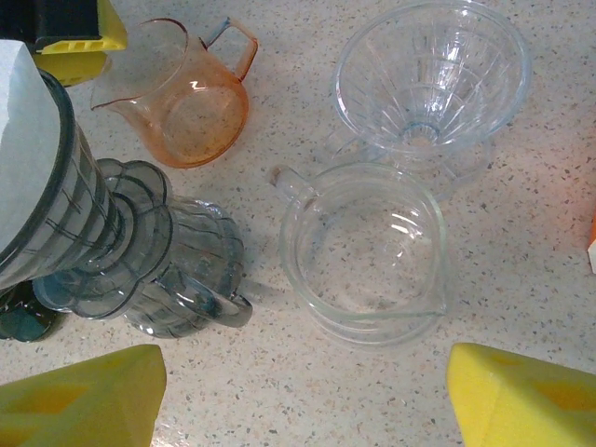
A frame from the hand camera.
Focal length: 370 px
1. Camera distance of the spot at pixel (64, 252)?
14.4 centimeters
2. Determine whether the spot at pixel (317, 320) is positioned farther from the camera than the spot at pixel (101, 237).
Yep
3. From where this photo was taken, how far away is the spot at pixel (570, 195)?
24.0 centimeters
4. How much distance lies between the spot at pixel (101, 237) and the spot at pixel (391, 288), point to point?
18.1 centimeters
5. Give the 3D distance separating the spot at pixel (458, 357) and the spot at pixel (570, 195).
21.6 centimeters
6. The spot at pixel (365, 343) — depth?
24.5 centimeters
7. Measure the spot at pixel (317, 320) to the spot at pixel (365, 343), straight line.
3.7 centimeters
8. Checking: how far is the spot at pixel (458, 357) from my camera right now?
8.7 centimeters
